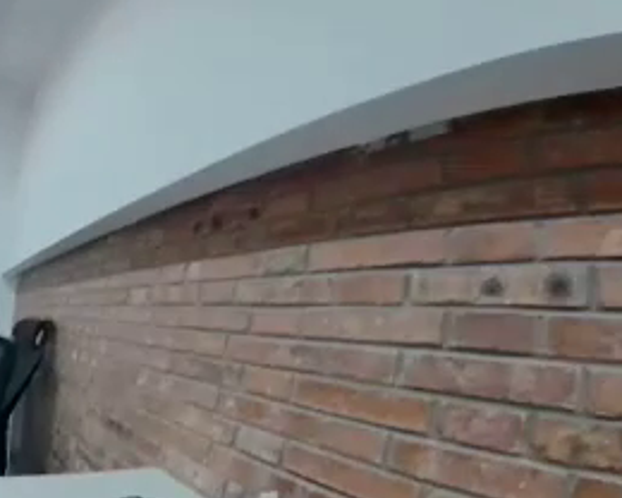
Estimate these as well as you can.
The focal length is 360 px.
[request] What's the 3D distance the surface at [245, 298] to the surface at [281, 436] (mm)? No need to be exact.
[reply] The distance is about 290 millimetres.
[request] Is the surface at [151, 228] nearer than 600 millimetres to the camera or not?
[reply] no
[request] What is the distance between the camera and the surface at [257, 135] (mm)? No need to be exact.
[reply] Maybe 644 millimetres.
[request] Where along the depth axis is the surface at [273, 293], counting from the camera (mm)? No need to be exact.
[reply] Close to 711 millimetres.
